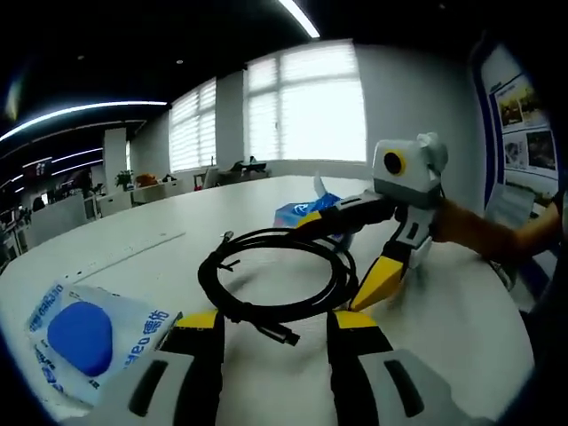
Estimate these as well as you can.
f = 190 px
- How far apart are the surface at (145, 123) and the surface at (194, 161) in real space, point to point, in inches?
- 117.8 inches
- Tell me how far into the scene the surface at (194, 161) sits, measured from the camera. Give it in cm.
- 356.3 centimetres
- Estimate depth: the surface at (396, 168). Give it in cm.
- 16.1 centimetres
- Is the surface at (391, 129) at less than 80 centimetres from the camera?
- No
